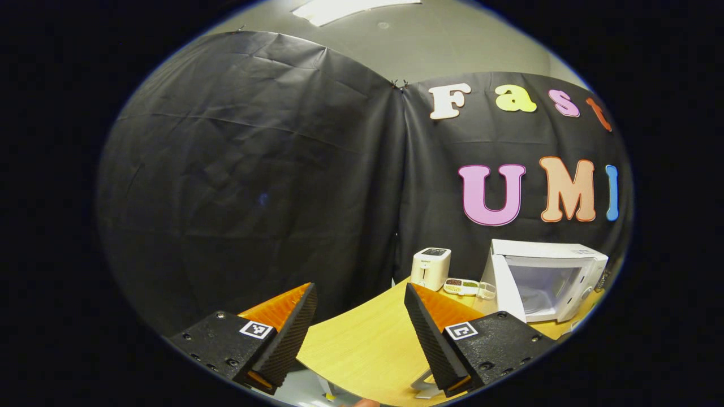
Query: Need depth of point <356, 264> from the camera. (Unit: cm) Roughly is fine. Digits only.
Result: 64
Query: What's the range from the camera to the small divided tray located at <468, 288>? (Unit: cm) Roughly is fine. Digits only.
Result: 51
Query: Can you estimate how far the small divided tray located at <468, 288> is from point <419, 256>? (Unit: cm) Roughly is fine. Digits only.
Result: 25
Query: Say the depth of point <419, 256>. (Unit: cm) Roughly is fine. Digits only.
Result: 54
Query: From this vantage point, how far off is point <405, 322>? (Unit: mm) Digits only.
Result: 354
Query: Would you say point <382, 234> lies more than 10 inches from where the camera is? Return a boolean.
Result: True
